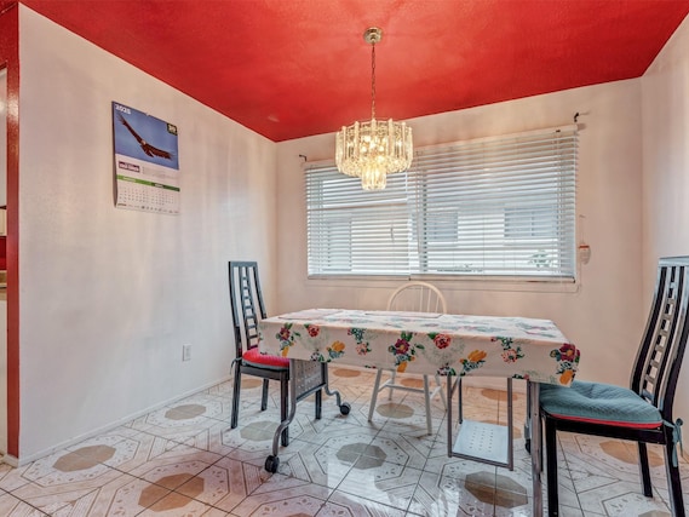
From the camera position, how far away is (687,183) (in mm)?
2192

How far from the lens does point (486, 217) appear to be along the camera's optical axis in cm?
325

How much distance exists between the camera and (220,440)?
2212mm

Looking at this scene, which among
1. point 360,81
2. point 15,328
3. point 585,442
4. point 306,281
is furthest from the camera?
point 306,281

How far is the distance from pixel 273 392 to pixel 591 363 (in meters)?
2.47

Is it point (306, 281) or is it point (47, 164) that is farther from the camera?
point (306, 281)

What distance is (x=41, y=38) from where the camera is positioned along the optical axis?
1.99m

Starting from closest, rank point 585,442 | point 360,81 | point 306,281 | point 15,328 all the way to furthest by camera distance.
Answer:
point 15,328 → point 585,442 → point 360,81 → point 306,281

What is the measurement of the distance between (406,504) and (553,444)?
2.16 ft

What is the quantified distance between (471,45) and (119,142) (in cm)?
230

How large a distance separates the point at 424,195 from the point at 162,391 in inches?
106

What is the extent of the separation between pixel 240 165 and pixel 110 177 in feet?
4.43

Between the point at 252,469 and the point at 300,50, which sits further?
the point at 300,50

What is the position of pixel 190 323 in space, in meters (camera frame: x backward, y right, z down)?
(-3.01, -1.24, 0.53)

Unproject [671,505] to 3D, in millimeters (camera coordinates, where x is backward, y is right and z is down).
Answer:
(-1477, 1220, 925)

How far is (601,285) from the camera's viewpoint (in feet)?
9.55

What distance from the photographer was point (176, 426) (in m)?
2.39

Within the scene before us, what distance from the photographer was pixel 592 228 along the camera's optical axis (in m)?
2.93

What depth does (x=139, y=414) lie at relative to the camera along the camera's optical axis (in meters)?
2.53

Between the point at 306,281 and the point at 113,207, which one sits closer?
the point at 113,207

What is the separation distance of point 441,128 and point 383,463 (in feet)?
8.95

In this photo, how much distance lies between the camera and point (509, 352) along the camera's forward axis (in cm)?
156

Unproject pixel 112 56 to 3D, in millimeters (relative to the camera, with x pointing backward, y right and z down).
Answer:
(-2369, -1493, -1297)
